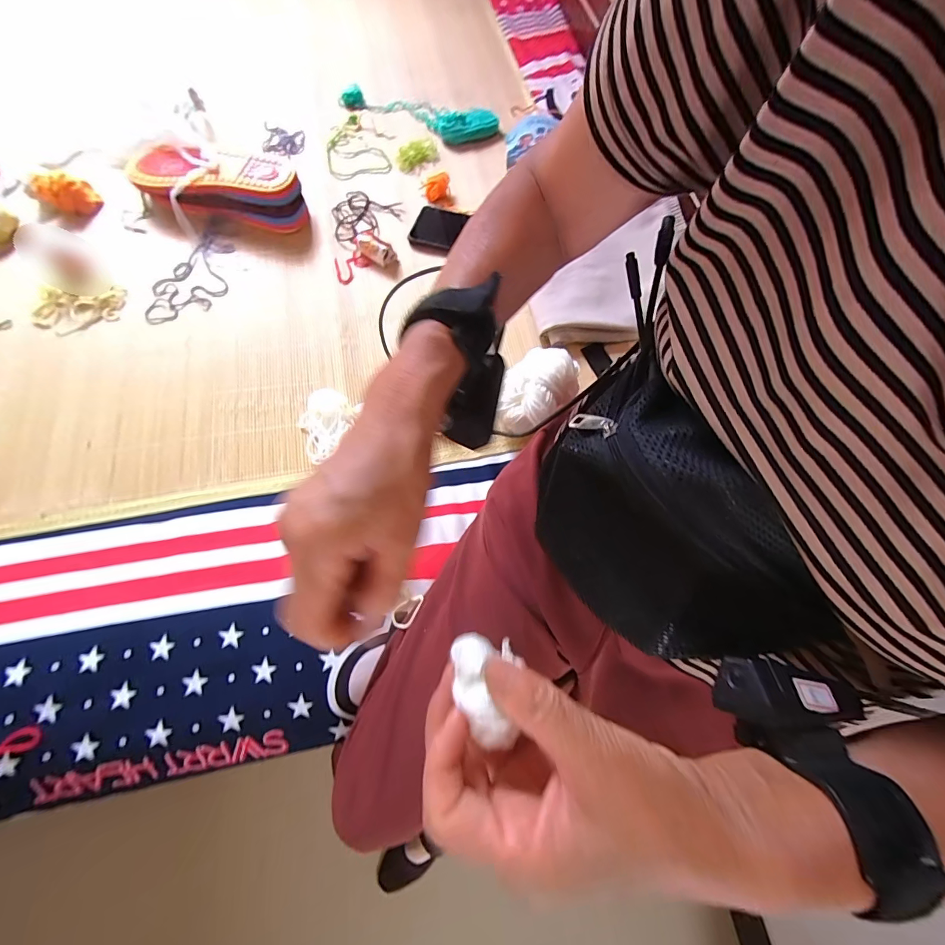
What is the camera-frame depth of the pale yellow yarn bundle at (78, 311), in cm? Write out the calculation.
Edges: (32, 311), (122, 310)
True span across the line of sight ≈ 12.0 cm
Apparent span = √((122 − 32)² + (311 − 310)²) = 90 px
Focal length ≈ 410 px
Depth = focal length × true span / apparent span = 410 × 12.0 / 90 = 54.7 cm
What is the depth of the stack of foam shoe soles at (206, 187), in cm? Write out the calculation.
Edges: (126, 166), (308, 207)
True span across the line of sight ≈ 27.3 cm
Apparent span = √((308 − 126)² + (207 − 166)²) = 187 px
Depth = focal length × true span / apparent span = 410 × 27.3 / 187 = 59.9 cm
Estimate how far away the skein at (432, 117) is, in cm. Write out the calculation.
Edges: (339, 103), (500, 132)
True span across the line of sight ≈ 29.2 cm
Apparent span = √((500 − 339)² + (132 − 103)²) = 164 px
Depth = focal length × true span / apparent span = 410 × 29.2 / 164 = 73.0 cm
